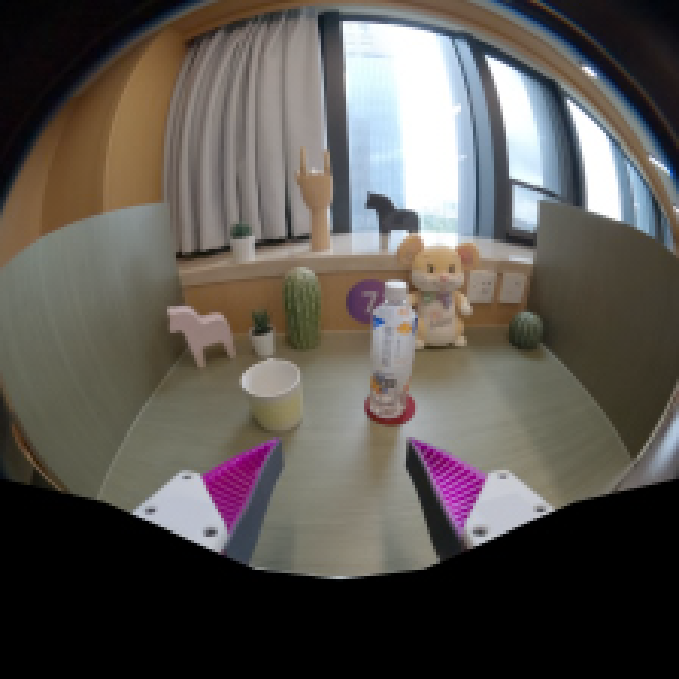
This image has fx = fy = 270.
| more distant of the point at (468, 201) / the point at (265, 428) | The point at (468, 201). |
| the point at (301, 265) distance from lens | 608 mm. |
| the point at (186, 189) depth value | 675 mm. |
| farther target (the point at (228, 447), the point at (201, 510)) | The point at (228, 447). |
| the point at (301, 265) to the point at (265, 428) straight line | 382 mm. |
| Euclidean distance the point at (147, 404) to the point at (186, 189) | 696 mm. |
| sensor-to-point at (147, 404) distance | 439 mm. |
